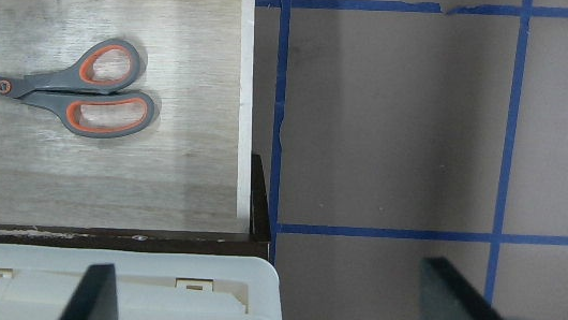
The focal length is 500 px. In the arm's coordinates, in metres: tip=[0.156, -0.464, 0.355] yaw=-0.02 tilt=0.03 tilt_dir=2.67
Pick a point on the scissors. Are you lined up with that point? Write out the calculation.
Scissors: pixel (78, 92)
Where the gripper would land: (254, 147)
Error right in the image ≈ -0.137 m
Error up in the image ≈ 0.037 m
Image right, in the arm's axes = (cos(yaw), sin(yaw)) = (cos(-0.02), sin(-0.02)) = (1.000, -0.020)
Image up, in the arm's axes = (-sin(yaw), cos(yaw)) = (0.020, 1.000)
Move = error right · image right + error up · image up = -0.137 · (1.000, -0.020) + 0.037 · (0.020, 1.000) = (-0.136, 0.040) m
New position = tip + move = (0.156, -0.464) + (-0.136, 0.040) = (0.020, -0.424) m
Distance to move = √((-0.136)² + 0.040²) = 0.142 m
Lined up (within 0.02 m)? 0.142 ≥ 0.02, so no
